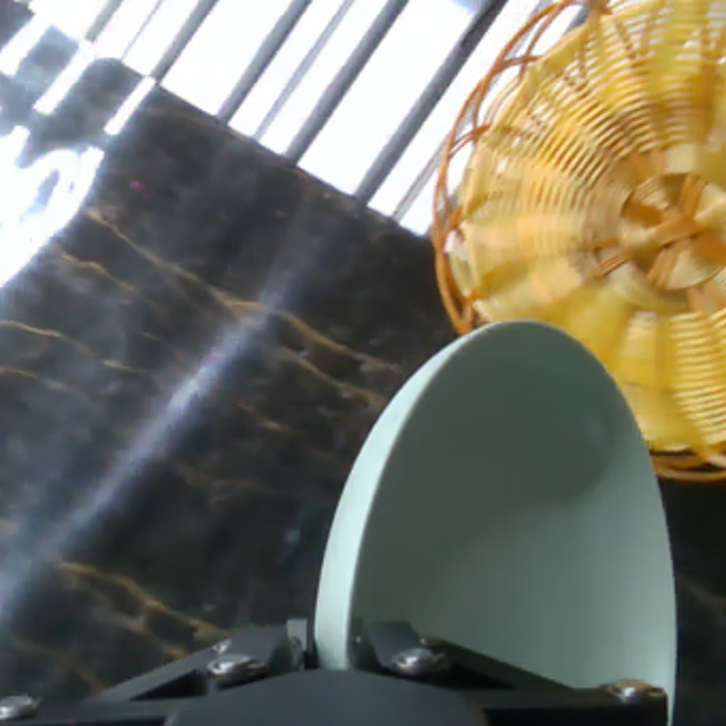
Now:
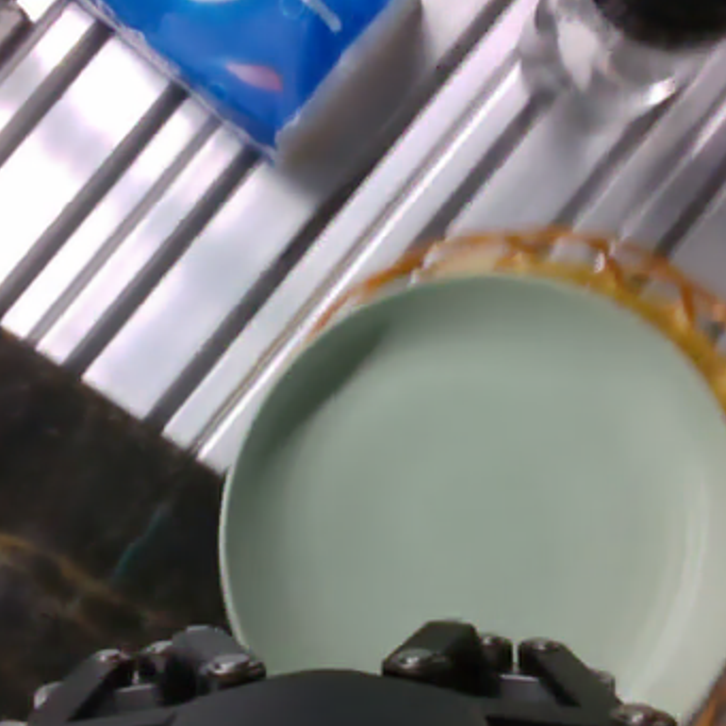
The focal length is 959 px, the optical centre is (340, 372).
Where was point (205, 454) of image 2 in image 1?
[410, 215]
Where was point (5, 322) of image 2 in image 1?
[233, 123]
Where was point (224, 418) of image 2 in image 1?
[424, 183]
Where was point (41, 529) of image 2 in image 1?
[277, 289]
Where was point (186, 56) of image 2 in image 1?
out of view
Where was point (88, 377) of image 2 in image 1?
[306, 160]
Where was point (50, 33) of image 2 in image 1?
out of view
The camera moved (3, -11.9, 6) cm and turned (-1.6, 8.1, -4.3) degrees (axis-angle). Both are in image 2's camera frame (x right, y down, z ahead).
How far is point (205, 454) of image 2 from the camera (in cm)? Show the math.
Same point in image 1: (410, 215)
Lens distortion: small
Without the rotation = (410, 215) rotated by (1.6, -8.1, 4.3) degrees = (287, 188)
Disparity in y = 188 - 454 = -266 px
Pixels from centre = 188 - 372 = -184 px
Depth = (focal length * move down - pixels from centre * move ahead) / disparity = (959 * (-11.9) - (-184) * 6) / (-266) = (-11412.1 - (-1104)) / (-266) = -10308.1 / (-266) = 38.8 cm
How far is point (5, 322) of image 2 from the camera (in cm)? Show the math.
Same point in image 1: (233, 123)
Lens distortion: small
Without the rotation = (233, 123) rotated by (1.6, -8.1, 4.3) degrees = (112, 75)
Disparity in y = 75 - 322 = -247 px
Pixels from centre = 75 - 372 = -297 px
Depth = (focal length * move down - pixels from centre * move ahead) / disparity = (959 * (-11.9) - (-297) * 6) / (-247) = (-11412.1 - (-1782)) / (-247) = -9630.1 / (-247) = 39.0 cm
